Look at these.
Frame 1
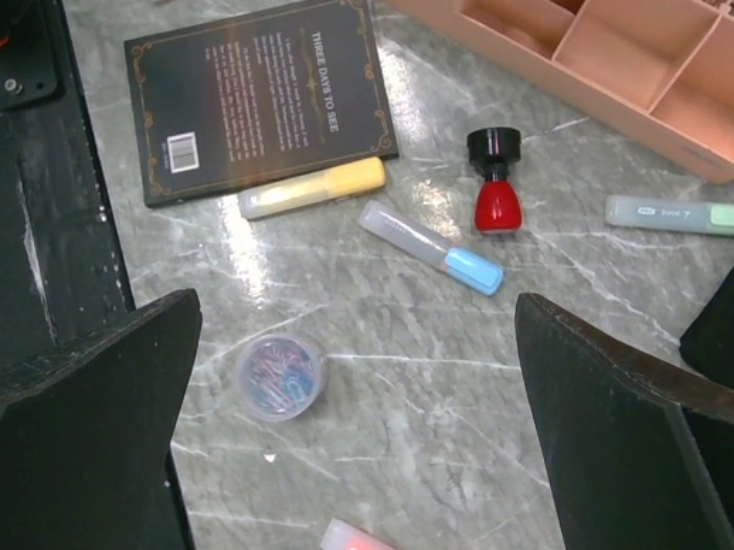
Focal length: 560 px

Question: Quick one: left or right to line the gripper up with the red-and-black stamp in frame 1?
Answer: right

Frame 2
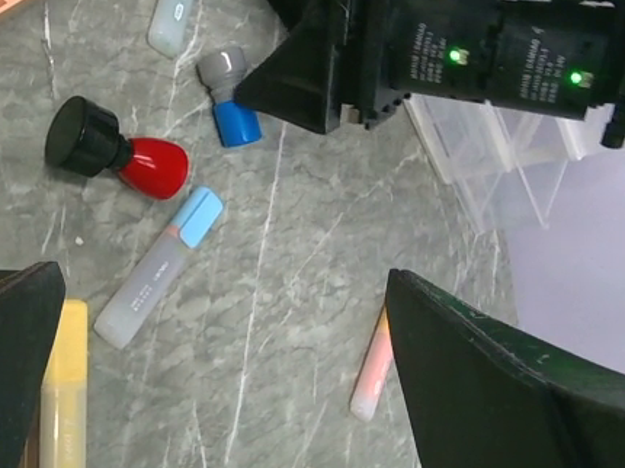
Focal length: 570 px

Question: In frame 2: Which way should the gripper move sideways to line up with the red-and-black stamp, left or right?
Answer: left

